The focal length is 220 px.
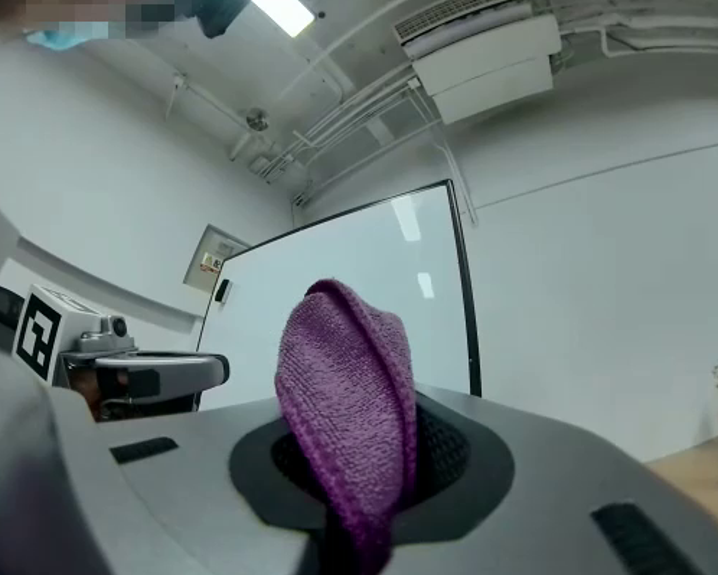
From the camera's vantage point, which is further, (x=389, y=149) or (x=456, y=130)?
(x=389, y=149)

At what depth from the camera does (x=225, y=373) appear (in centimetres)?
16.7

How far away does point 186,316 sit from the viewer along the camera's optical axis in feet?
4.88

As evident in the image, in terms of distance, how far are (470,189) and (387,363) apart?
1503 mm

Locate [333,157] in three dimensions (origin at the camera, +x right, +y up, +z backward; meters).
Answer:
(-0.279, 1.328, -2.033)

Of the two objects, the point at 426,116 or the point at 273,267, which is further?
the point at 426,116

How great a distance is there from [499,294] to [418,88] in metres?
1.62

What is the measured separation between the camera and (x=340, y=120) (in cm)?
155.1

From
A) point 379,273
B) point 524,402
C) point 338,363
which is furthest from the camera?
point 524,402

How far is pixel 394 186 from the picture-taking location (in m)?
1.68

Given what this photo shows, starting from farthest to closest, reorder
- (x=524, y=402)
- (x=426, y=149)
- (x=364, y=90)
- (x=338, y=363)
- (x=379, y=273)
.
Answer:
(x=426, y=149) > (x=364, y=90) > (x=524, y=402) > (x=379, y=273) > (x=338, y=363)

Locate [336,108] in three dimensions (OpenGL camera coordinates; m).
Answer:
(-0.213, 1.462, -1.480)

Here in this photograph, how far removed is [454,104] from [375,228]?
1.33 m

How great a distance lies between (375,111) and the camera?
1.50m

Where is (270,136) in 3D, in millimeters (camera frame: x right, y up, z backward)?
(-876, 1430, -1767)

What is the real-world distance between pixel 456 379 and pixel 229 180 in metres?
2.40

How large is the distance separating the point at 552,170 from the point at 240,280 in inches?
69.95

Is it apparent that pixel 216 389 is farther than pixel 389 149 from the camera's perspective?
No

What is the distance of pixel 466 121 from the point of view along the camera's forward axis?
141.3 cm

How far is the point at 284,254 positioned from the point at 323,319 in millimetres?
795

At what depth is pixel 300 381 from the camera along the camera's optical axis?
67mm

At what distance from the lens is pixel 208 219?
1.66m

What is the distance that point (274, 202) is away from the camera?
224.3cm
